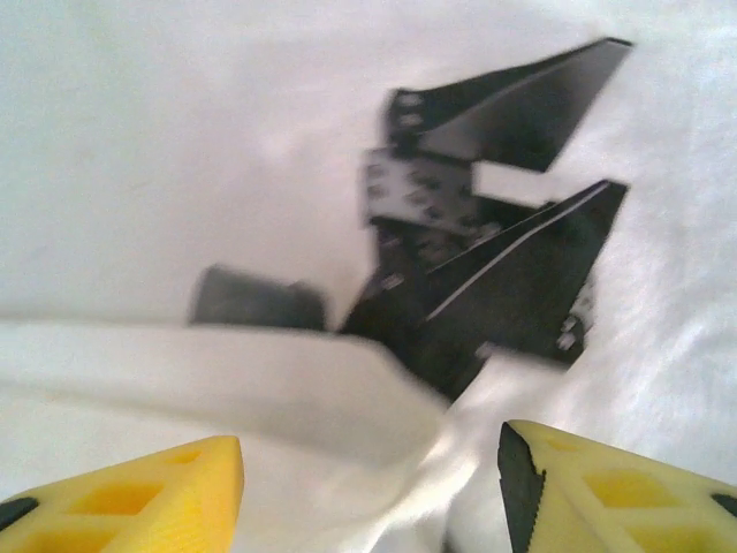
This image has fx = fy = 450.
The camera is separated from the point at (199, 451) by 8.1 centimetres.
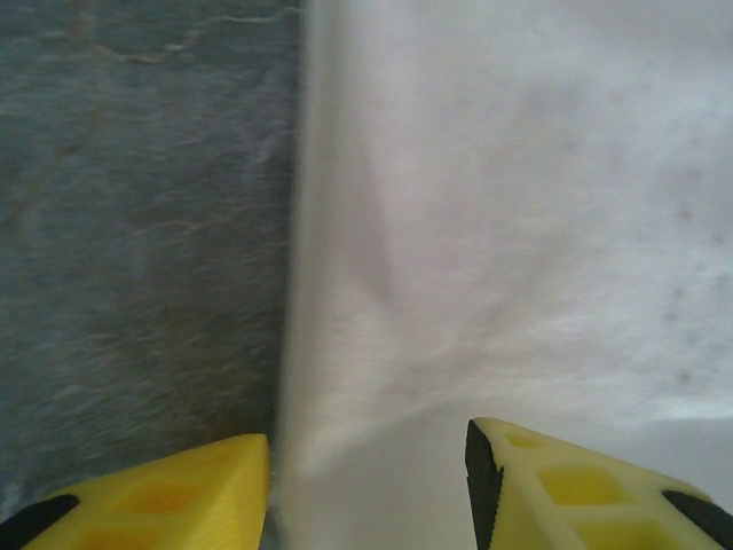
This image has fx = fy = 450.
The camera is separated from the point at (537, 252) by 11.6 centimetres.
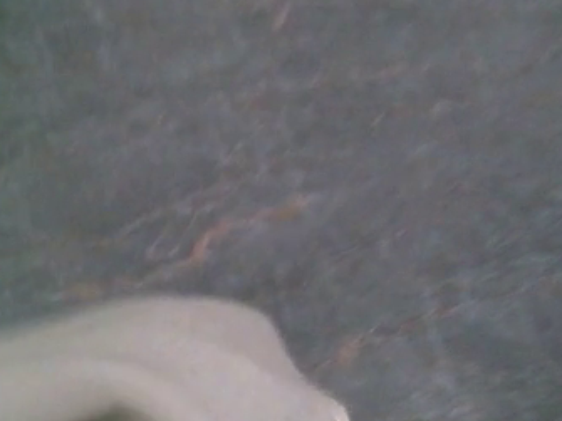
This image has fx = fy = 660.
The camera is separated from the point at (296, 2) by 52.3 centimetres.
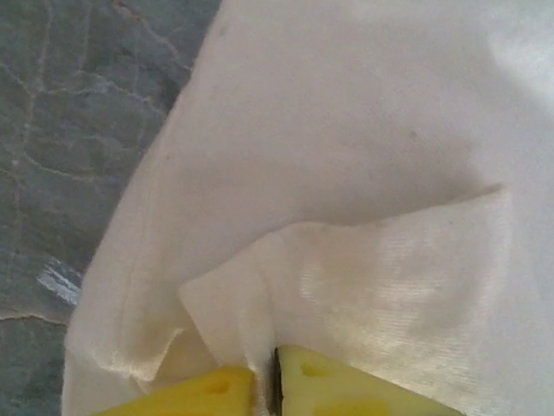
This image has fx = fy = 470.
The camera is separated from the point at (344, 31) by 9.2 centimetres.
